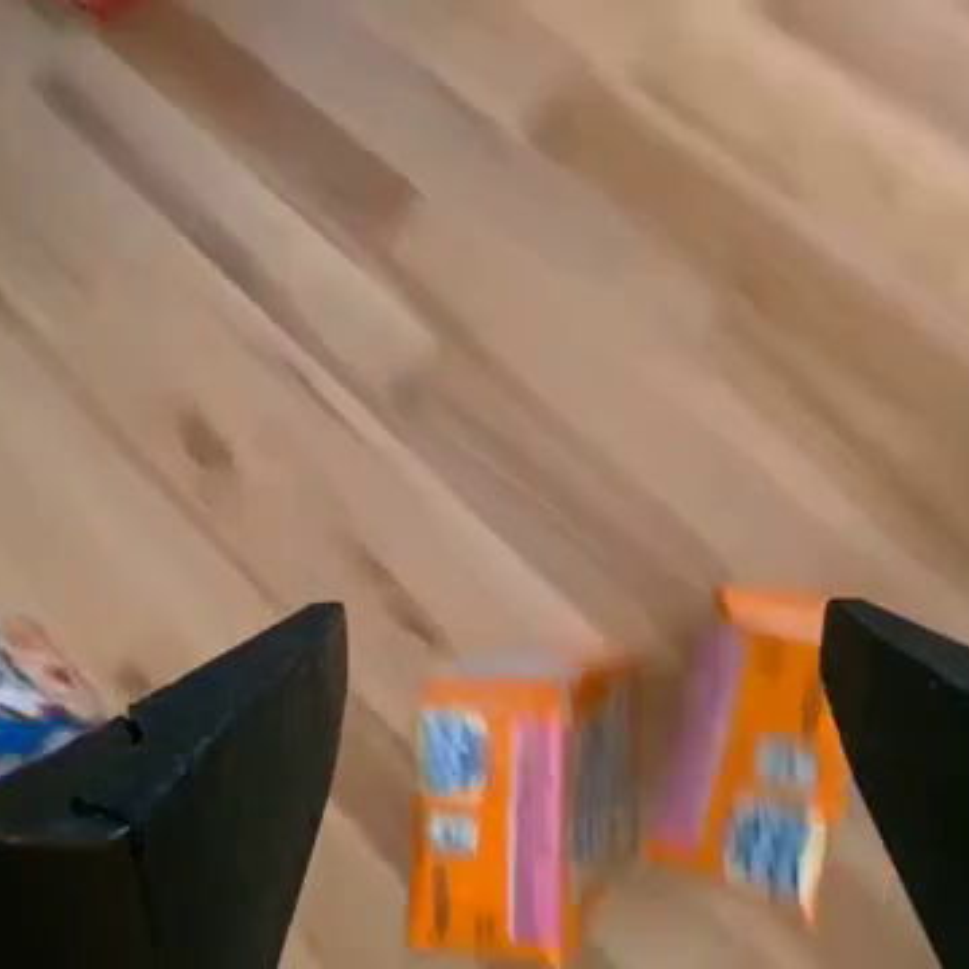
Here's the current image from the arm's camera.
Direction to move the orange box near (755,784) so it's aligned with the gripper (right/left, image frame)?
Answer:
left
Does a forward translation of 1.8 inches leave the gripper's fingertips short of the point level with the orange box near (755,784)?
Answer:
Yep
